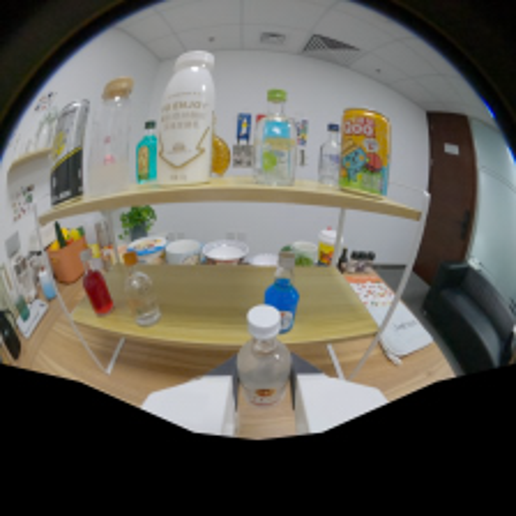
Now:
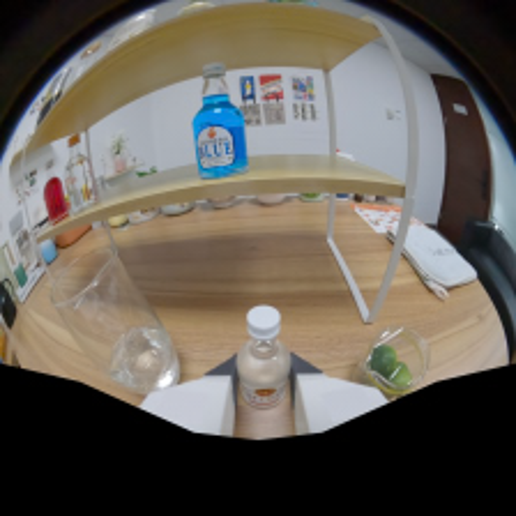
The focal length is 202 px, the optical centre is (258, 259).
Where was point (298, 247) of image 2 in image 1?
hidden
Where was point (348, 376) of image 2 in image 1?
hidden
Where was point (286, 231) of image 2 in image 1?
hidden
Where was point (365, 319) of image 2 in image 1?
hidden
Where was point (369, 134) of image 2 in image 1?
hidden
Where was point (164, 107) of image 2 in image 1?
hidden
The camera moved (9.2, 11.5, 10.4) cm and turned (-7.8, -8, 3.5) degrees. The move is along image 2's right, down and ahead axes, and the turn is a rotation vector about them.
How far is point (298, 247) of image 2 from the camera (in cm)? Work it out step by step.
Match in image 1: hidden, so can't triangulate
Estimated depth ≈ 35.0 cm
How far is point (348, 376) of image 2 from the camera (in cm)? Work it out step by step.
Match in image 1: hidden, so can't triangulate
Estimated depth ≈ 15.3 cm
